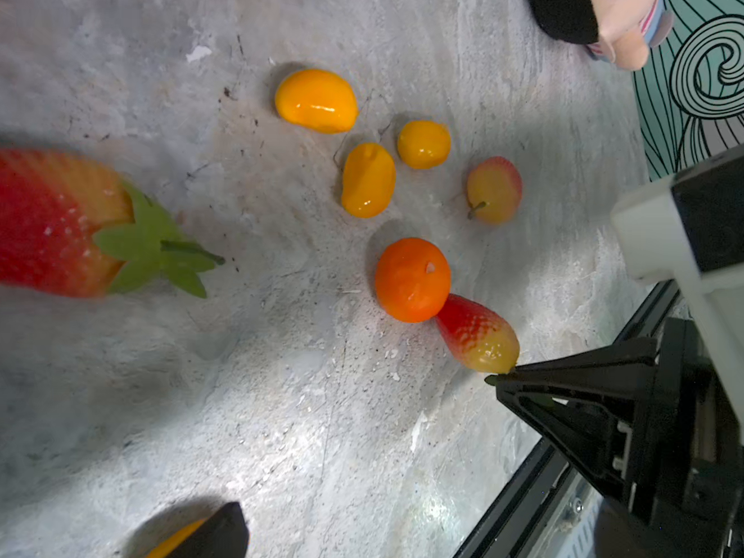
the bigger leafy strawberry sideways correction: 0.11 metres to the left.
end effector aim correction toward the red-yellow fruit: 0.05 metres to the right, 0.04 metres up.
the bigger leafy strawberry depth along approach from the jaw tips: 0.04 metres.
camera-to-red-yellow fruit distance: 0.24 metres.
